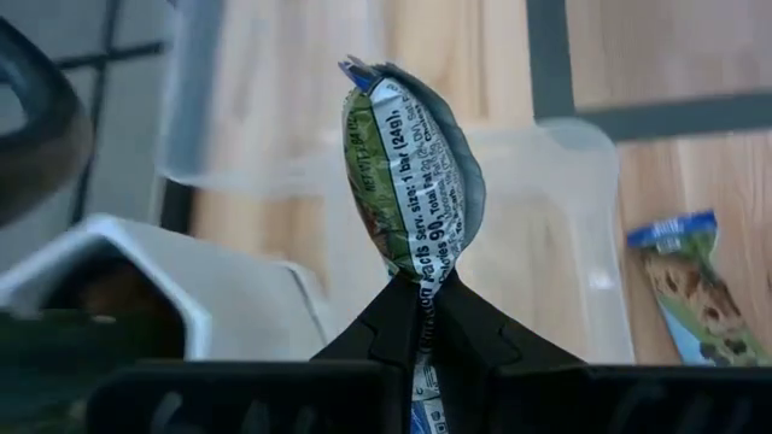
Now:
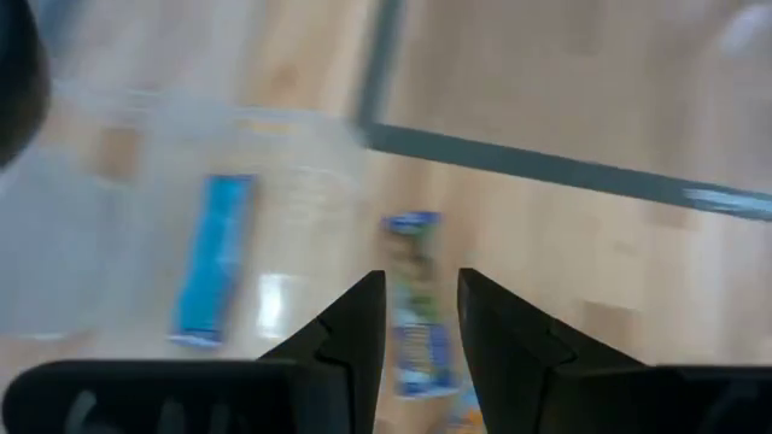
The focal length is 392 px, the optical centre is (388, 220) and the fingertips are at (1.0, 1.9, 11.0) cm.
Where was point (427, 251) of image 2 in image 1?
[713, 271]
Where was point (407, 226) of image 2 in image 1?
[670, 241]
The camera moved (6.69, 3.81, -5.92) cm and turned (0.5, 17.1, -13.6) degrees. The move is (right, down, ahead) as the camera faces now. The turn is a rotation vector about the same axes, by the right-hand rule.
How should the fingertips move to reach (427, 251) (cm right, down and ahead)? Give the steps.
Match in image 1: (713, 271)
Lens distortion: small
Without the rotation = (713, 271) rotated by (-0.5, -17.1, 13.6) degrees = (535, 316)
Parallax in x = 535 - 427 = 108 px
Pixels from centre = 535 - 388 = 147 px
Depth = (focal length * move right - pixels from centre * move ahead) / parallax = (392 * 6.69 - 147 * (-5.92)) / 108 = (2622.48 - (-870.24)) / 108 = 3492.72 / 108 = 32.3 cm
Right of the camera = (x - centre x) * depth / focal length = (427 - 388) * 32.3 / 392 = 3.2 cm
Down from the camera = (y - centre y) * depth / focal length = (251 - 220) * 32.3 / 392 = 2.6 cm
From the fingertips = (right, down, depth) - fingertips = (3.2, 2.6, 32.3) - (1.0, 1.9, 11.0) = (2.2, 0.7, 21.3) cm
Would the fingertips close on that exact spot? no
